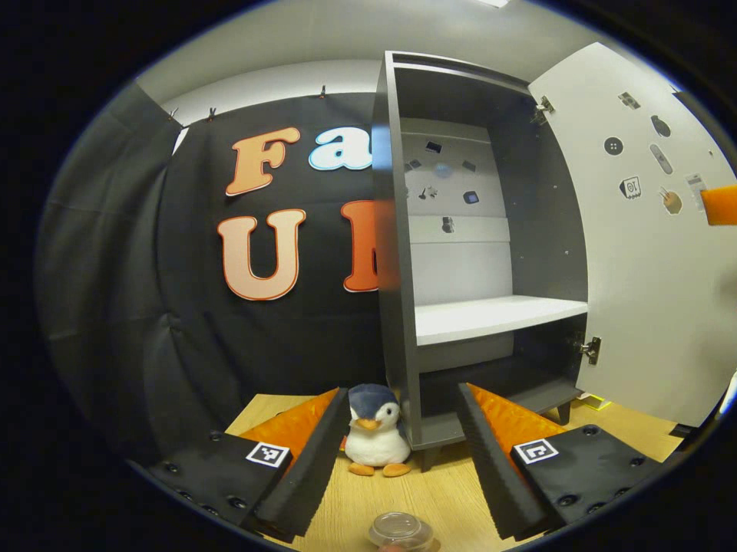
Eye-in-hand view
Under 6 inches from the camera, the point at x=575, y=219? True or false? False.
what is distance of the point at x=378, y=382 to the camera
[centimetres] 73.0 centimetres.
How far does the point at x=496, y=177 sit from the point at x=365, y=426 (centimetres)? 75.9 centimetres.
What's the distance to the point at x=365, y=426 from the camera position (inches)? 12.9 inches.
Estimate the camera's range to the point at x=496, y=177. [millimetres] 590 millimetres.
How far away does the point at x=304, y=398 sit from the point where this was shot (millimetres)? 702 millimetres.
